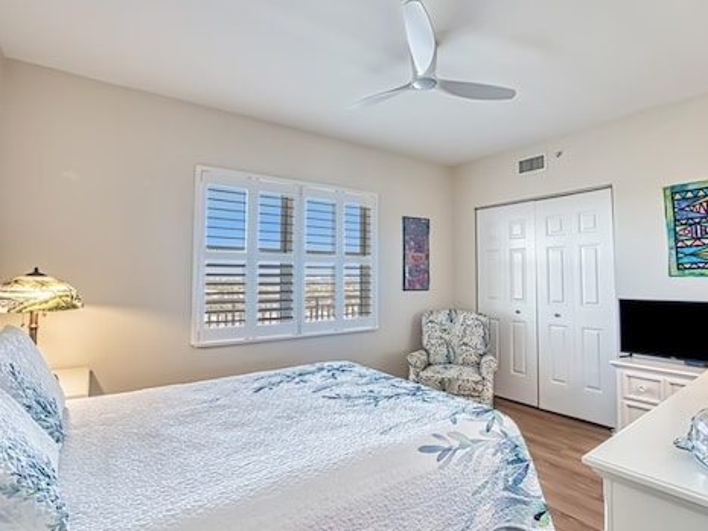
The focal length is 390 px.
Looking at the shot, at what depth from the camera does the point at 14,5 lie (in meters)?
2.17

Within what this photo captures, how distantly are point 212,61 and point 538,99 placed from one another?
2317 millimetres

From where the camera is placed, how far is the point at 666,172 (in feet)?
9.36

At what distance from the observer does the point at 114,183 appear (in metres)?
2.92

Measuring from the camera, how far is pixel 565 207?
11.6ft

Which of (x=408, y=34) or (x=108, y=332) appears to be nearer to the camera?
(x=408, y=34)

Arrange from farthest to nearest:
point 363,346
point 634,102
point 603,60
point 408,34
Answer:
point 363,346 → point 634,102 → point 603,60 → point 408,34

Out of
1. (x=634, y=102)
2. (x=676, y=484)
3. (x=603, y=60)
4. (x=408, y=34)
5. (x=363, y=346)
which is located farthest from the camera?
(x=363, y=346)

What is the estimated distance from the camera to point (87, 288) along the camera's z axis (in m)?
2.80

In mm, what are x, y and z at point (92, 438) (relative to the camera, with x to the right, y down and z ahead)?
(-979, 659, 1561)

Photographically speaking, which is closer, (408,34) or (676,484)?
(676,484)

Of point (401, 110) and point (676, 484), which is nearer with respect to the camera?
point (676, 484)

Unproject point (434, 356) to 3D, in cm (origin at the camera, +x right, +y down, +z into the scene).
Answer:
(86, 96, 399)

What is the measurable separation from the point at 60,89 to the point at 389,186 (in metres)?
2.73

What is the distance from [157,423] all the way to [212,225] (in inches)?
72.7

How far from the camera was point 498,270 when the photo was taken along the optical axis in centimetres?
416

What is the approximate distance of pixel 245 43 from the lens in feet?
7.75

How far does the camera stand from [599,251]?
329 centimetres

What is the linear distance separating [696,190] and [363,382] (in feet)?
9.27

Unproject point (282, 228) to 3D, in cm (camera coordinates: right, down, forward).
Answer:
(-61, -32, 354)

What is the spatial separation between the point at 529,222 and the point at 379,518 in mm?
3409

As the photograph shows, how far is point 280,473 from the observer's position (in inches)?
48.1

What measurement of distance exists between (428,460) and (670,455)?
0.75 metres
